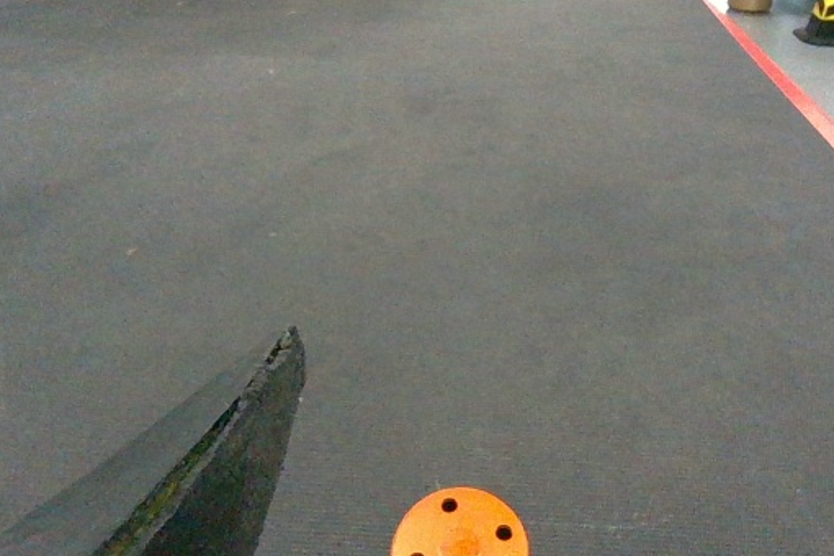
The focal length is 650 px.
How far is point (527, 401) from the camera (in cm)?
37.4
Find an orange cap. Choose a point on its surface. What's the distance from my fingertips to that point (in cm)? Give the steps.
Where the fingertips would meet: at (541, 366), depth: about 10.1 cm
Orange cap: at (458, 543), depth: about 22.4 cm
Ahead = object depth - fingertip depth = 22.4 - 10.1 = 12.3 cm
Right of the fingertips: about -1.8 cm
Down from the fingertips: about 8.9 cm
Total distance = sqrt(ahead^2 + right^2 + down^2) = sqrt(12.3^2 + (-1.8)^2 + 8.9^2) = 15.3 cm
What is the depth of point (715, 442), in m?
0.35
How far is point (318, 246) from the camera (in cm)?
50.9
